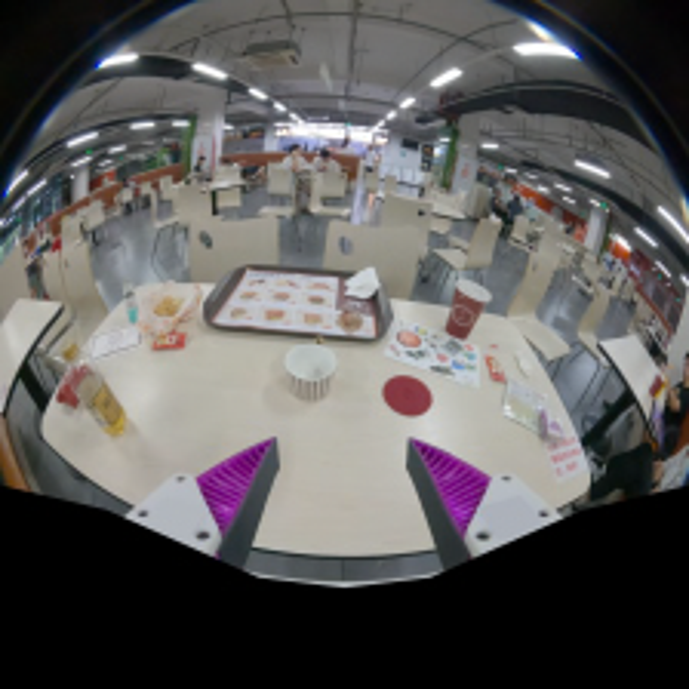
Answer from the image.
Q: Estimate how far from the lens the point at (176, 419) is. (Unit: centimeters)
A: It's about 35.0 cm away.
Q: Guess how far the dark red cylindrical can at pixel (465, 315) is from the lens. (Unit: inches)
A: 21.8 in from the camera.
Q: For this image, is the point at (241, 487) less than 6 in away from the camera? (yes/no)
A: Yes.
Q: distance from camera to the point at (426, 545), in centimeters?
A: Maybe 25.5 cm.
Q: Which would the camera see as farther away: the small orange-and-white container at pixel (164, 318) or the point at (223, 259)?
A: I think the point at (223, 259).
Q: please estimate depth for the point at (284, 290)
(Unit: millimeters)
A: Roughly 659 mm.
